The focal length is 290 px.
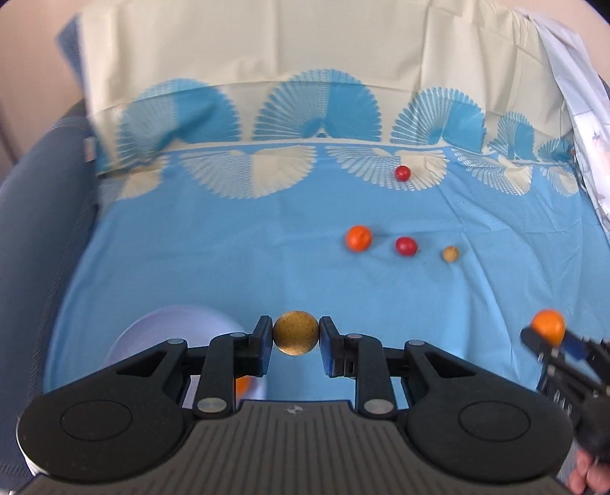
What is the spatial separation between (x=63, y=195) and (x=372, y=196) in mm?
547

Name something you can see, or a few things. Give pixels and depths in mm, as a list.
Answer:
- blue fan-patterned cloth [214, 248]: 406 mm
- pale lavender plastic bowl [172, 324]: 317 mm
- tan round fruit [450, 253]: 390 mm
- small orange tangerine [358, 238]: 391 mm
- small red cherry tomato [403, 173]: 491 mm

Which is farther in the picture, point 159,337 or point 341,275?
point 341,275

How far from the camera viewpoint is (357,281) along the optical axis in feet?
1.240

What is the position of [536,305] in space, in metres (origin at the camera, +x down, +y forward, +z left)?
(0.083, 0.339, -0.396)

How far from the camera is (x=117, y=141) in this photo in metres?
0.445

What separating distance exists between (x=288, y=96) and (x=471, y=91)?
42.5cm

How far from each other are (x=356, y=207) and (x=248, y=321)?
10.04 inches

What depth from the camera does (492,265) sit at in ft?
1.277

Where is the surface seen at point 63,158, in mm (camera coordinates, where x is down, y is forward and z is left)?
(-180, 366, 433)

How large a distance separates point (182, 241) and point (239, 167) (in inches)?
7.12

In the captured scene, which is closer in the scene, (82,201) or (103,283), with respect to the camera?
(103,283)

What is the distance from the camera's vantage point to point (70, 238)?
1.211 ft

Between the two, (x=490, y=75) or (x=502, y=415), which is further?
(x=490, y=75)

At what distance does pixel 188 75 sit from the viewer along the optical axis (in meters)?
0.417

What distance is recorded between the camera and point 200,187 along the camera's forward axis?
47.0cm

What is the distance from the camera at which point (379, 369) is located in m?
0.079

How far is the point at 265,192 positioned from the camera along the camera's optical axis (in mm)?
476
